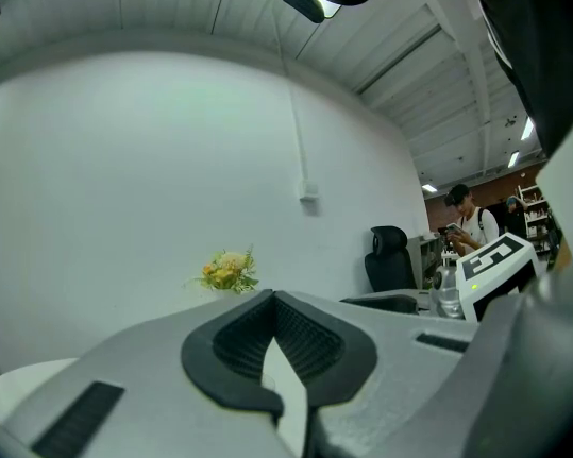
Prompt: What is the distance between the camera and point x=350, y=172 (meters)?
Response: 0.985 meters

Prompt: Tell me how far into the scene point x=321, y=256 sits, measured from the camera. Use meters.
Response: 0.759 meters

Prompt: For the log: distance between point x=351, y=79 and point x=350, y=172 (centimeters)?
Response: 126.7 centimeters

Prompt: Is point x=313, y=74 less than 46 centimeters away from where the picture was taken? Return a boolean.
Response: False

